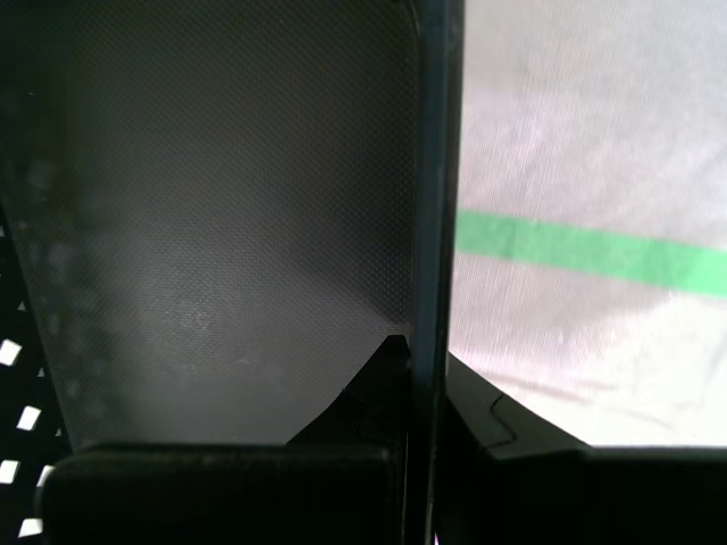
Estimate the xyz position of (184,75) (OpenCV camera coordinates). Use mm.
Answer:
(-55, -59, 128)

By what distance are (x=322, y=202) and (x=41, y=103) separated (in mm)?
101

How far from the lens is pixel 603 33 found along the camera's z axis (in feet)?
0.555

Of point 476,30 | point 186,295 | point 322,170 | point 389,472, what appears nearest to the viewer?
point 389,472

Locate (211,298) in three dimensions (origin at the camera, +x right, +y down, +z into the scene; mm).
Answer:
(-54, 8, 148)

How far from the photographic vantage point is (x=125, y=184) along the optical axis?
143 mm

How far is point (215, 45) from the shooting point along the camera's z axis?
12.3 cm

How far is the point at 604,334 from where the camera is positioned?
0.199 meters

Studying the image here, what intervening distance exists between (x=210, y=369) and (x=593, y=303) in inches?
6.46

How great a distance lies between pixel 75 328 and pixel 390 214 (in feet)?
0.428

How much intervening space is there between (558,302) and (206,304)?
0.495 ft

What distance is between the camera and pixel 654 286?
0.189 m

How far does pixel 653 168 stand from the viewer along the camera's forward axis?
177 millimetres

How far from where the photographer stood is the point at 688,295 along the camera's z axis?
0.612ft

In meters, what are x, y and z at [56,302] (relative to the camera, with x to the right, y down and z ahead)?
(-0.119, 0.010, 0.164)

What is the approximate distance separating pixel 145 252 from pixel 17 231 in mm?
55

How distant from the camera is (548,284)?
199 millimetres

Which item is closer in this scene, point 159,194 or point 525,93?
point 159,194

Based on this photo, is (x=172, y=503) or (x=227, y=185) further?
(x=227, y=185)

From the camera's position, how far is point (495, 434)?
60 mm

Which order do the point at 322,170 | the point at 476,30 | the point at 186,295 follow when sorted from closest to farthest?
the point at 322,170
the point at 186,295
the point at 476,30

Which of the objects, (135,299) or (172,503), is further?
(135,299)

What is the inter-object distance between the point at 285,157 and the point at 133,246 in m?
0.066
